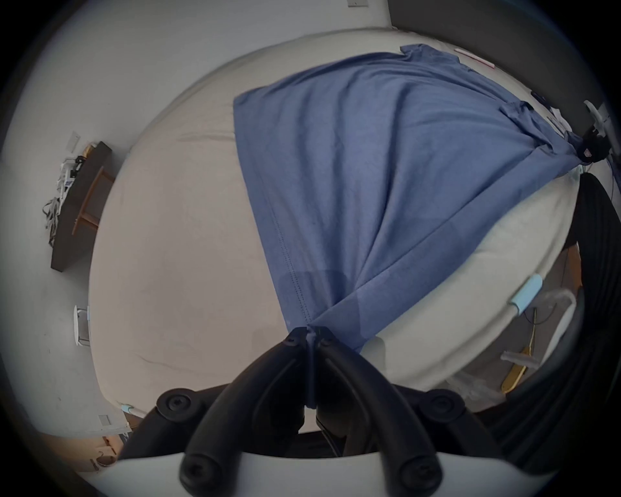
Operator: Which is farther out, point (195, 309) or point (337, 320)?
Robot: Point (195, 309)
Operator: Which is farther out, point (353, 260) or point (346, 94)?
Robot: Point (346, 94)
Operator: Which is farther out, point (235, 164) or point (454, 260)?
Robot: Point (235, 164)
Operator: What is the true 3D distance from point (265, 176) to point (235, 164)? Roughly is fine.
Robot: 64 mm
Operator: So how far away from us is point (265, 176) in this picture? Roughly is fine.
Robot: 188 mm
